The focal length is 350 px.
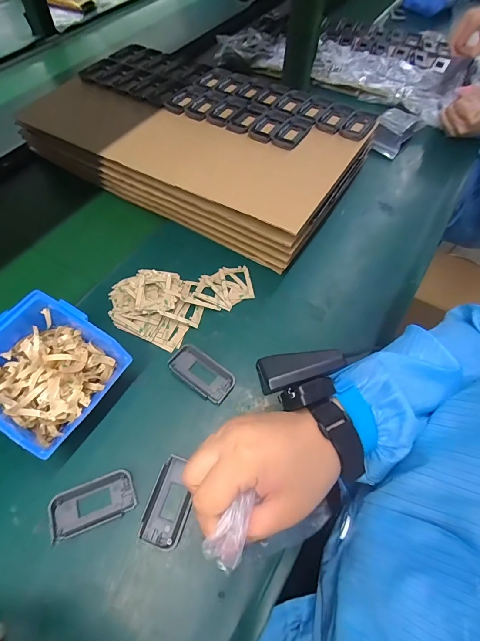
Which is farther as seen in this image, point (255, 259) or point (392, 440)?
point (255, 259)

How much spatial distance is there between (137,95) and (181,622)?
693 millimetres

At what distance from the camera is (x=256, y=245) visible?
0.458 m

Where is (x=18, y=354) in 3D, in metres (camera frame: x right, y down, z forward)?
(-0.242, 0.037, 0.366)

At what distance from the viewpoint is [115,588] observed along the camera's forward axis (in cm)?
29.4

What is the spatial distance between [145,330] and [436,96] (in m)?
0.705

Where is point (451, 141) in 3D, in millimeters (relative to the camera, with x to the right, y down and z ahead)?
(379, -321, 637)

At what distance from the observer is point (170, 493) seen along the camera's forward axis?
0.330m

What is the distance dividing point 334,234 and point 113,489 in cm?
43.1

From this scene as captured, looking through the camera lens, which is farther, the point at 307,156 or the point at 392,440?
the point at 307,156

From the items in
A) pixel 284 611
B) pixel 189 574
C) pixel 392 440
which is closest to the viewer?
pixel 392 440

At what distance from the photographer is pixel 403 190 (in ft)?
1.887

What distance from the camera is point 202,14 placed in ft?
3.488

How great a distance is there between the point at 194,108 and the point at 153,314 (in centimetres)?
37.3

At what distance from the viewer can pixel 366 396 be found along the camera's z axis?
28.7 cm

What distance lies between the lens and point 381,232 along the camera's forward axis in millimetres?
528

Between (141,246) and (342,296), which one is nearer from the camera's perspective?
(342,296)

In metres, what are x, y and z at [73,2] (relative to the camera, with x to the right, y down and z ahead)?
(-0.460, -0.878, 0.929)

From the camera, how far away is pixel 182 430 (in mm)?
363

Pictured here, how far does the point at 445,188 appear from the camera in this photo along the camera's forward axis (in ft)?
1.932

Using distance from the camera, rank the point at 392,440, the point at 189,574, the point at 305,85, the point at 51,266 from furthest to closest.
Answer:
the point at 305,85, the point at 51,266, the point at 189,574, the point at 392,440

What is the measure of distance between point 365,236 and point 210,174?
263 millimetres

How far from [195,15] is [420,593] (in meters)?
1.409
